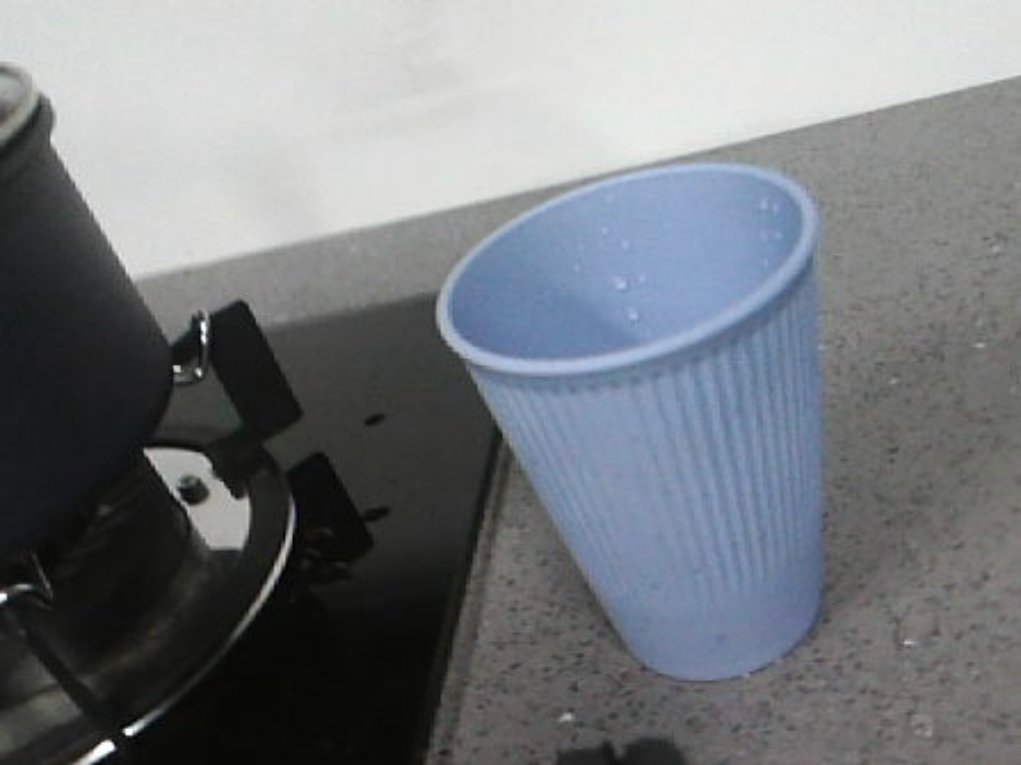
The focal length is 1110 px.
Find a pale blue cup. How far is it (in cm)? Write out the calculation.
Pixel: (633, 325)
Edge pixels: (625, 175), (634, 655)
Span in pixels = sqrt((634 - 625)^2 + (655 - 175)^2) = 480 px
Real span: about 11.8 cm
Distance from the camera = focal length * real span / span in pixels = 1110 * 11.8 / 480 = 27.3 cm
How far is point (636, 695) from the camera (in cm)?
28.7
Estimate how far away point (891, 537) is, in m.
0.306
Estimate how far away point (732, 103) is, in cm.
53.1
